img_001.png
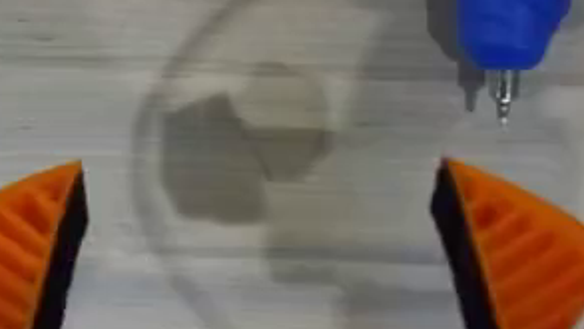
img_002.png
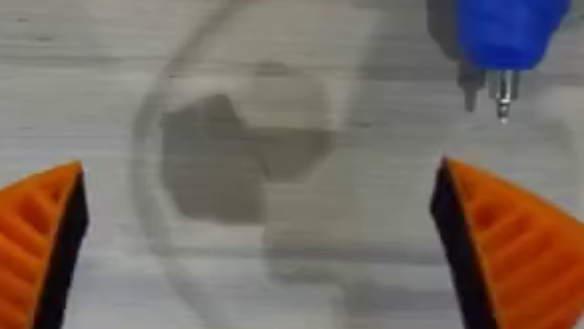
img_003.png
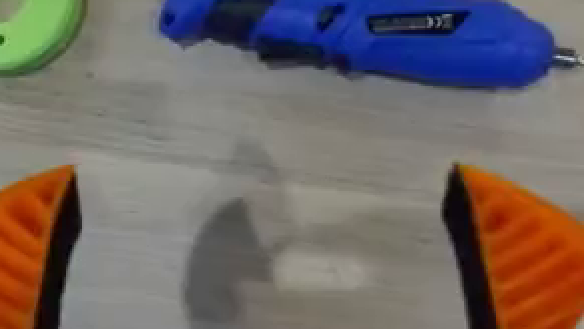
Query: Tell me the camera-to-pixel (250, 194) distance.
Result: Maybe 40.3 centimetres.
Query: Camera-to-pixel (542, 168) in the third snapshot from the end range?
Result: 35.1 centimetres from the camera.
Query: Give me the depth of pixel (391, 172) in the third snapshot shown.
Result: Maybe 40.5 centimetres.
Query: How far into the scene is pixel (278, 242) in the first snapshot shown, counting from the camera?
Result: 35.6 centimetres, roughly.
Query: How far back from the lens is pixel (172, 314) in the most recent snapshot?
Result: Roughly 39.6 centimetres from the viewpoint.
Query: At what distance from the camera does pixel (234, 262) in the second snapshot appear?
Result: Estimated at 35.7 centimetres.
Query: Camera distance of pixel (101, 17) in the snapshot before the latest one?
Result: Roughly 33.5 centimetres.
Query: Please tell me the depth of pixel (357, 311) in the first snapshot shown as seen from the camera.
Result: Around 36.3 centimetres.
